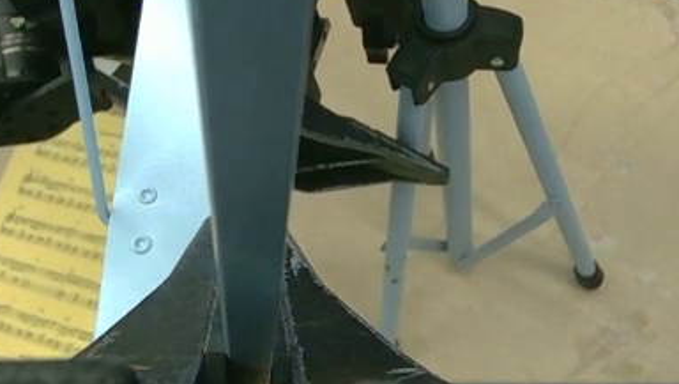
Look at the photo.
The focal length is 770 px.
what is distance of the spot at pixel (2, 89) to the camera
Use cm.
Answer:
38.0
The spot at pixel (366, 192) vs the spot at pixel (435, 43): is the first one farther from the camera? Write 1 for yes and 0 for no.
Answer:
1
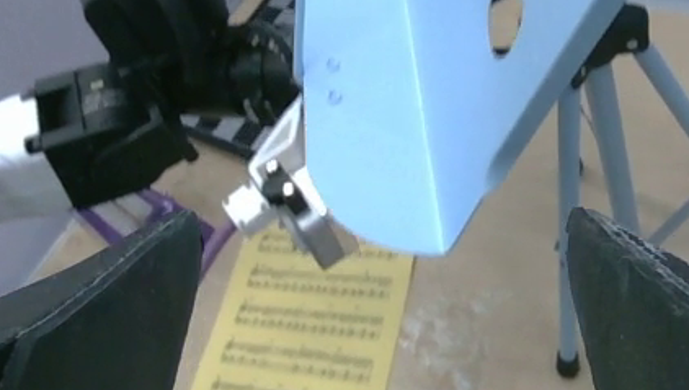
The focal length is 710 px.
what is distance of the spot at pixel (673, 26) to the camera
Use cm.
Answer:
73.8
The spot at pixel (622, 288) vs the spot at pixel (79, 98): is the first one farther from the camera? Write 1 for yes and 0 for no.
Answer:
0
